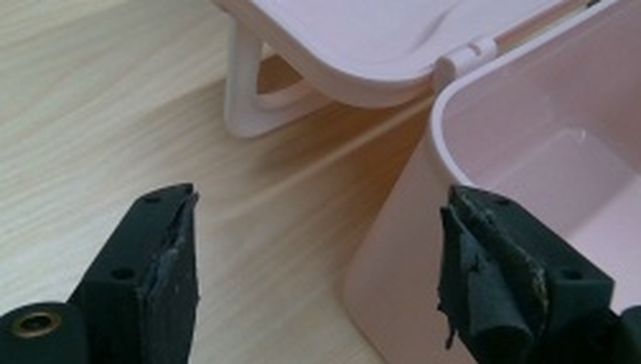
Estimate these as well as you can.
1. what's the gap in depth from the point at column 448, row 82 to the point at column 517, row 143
15.0 centimeters
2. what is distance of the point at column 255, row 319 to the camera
24.7 centimeters
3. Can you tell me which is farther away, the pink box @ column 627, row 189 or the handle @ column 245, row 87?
The pink box
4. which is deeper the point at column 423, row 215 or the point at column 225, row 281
The point at column 225, row 281
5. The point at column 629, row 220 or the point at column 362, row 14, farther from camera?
The point at column 629, row 220
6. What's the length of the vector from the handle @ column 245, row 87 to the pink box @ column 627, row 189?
23.5 centimeters
